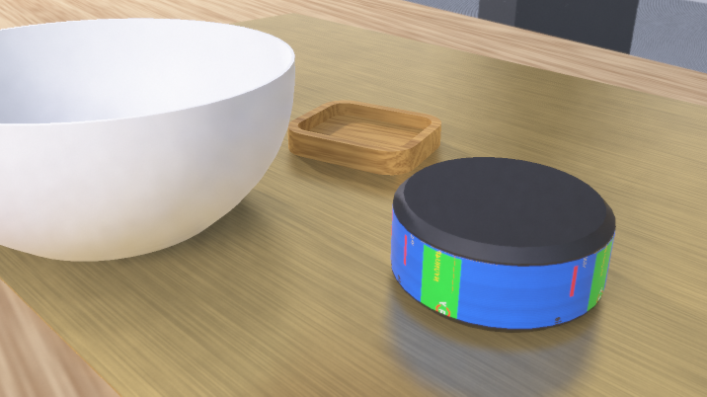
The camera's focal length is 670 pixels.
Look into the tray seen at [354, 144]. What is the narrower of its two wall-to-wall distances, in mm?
55 mm

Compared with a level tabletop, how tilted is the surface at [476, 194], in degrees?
0 deg

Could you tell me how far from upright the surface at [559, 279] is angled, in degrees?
0 deg

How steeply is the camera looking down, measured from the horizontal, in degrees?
27 deg

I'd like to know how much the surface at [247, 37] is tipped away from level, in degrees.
89 deg

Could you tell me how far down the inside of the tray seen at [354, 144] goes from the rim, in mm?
8 mm

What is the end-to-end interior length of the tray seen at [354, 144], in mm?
67 mm

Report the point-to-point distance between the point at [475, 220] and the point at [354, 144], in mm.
133 mm

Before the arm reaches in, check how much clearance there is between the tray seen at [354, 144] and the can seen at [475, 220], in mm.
59 mm

